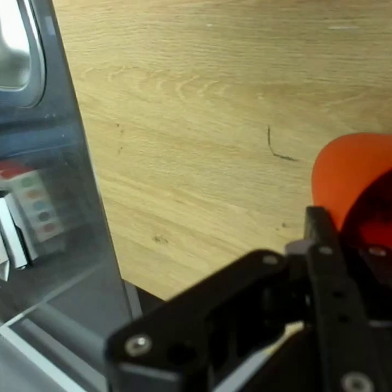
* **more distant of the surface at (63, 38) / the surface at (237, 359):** the surface at (63, 38)
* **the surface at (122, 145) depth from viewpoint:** 49.7 centimeters
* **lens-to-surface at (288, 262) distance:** 12.1 centimeters
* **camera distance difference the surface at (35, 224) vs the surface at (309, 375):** 73.5 centimeters
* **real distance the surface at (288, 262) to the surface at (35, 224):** 76.9 centimeters
